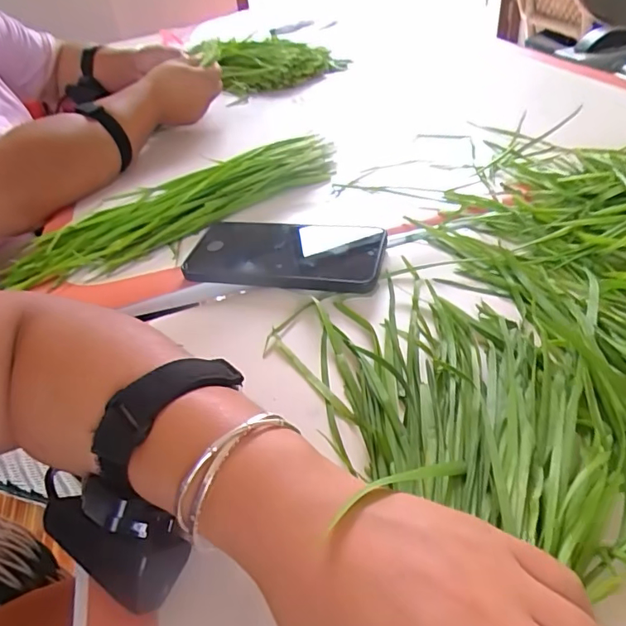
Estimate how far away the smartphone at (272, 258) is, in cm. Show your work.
Opposite edges: (190, 251), (382, 262)
Real span parallel to the image plane ≈ 16.0 cm
Span in the image = sqrt((382 - 190)^2 + (262 - 251)^2) = 192 px
Focal length ≈ 500 px
Distance = focal length * real span / span in the image = 500 * 16.0 / 192 = 41.7 cm
